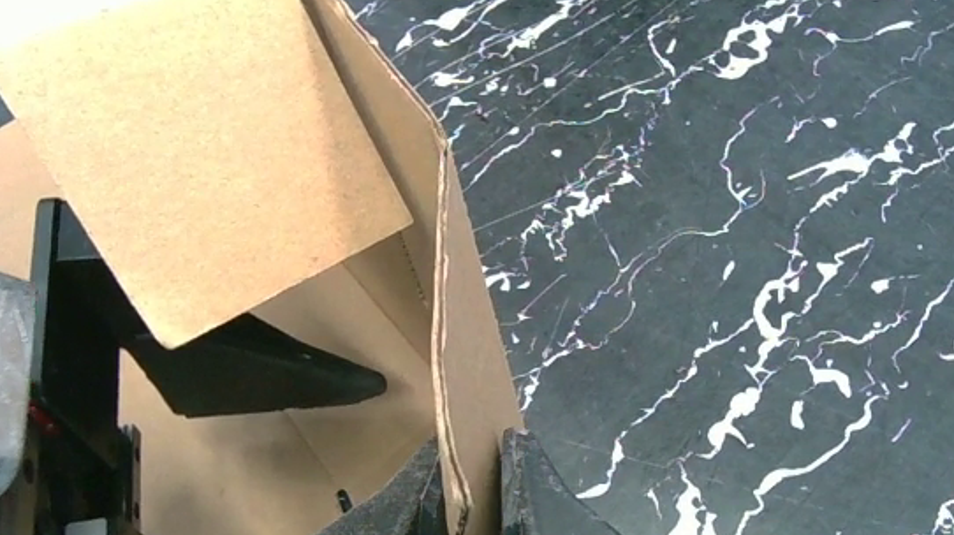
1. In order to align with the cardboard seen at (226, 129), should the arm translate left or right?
Easy: left.
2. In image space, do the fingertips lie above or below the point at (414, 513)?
In the photo, the fingertips are above the point at (414, 513).
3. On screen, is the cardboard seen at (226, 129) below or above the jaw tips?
In the shot, the cardboard seen at (226, 129) is above the jaw tips.
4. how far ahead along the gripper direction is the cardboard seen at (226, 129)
Approx. 4.1cm.
